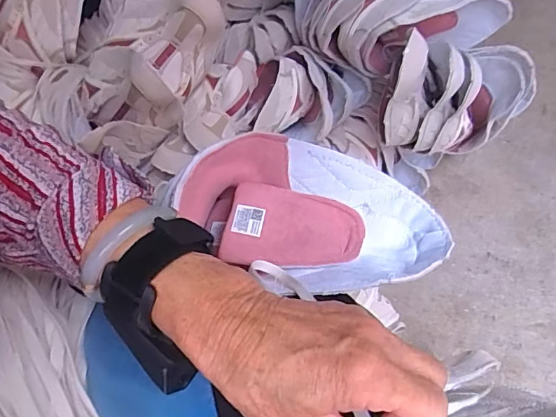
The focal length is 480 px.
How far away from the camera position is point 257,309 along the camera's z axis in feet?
0.786

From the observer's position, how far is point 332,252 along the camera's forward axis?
15.21 inches

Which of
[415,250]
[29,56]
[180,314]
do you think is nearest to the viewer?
[180,314]

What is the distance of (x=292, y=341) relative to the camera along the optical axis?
8.77 inches

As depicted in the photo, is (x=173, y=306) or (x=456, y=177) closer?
(x=173, y=306)

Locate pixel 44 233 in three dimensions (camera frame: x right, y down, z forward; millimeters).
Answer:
(-125, 13, 255)

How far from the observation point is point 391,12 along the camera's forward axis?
65.2 cm

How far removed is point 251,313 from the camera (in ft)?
0.778

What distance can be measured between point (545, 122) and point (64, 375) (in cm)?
95.9

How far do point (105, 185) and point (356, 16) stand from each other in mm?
528

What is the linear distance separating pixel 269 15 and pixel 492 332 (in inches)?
26.85

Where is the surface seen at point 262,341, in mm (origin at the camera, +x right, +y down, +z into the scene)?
(-7, 63, 225)

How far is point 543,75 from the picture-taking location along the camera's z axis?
100.2 cm

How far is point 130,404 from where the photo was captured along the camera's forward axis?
0.994 feet

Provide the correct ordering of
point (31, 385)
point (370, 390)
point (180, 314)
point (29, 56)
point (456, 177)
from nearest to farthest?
1. point (370, 390)
2. point (180, 314)
3. point (31, 385)
4. point (29, 56)
5. point (456, 177)

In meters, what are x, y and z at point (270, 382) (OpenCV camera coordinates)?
(-0.003, 0.079, 0.217)

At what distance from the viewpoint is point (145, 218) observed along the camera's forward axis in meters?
0.257

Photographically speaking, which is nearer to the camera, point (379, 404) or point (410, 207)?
point (379, 404)

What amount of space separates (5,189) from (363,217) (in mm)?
263

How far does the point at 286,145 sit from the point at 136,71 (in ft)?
0.866

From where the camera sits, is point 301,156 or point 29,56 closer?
point 301,156

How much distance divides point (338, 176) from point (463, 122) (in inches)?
15.26

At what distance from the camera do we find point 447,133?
0.694 meters
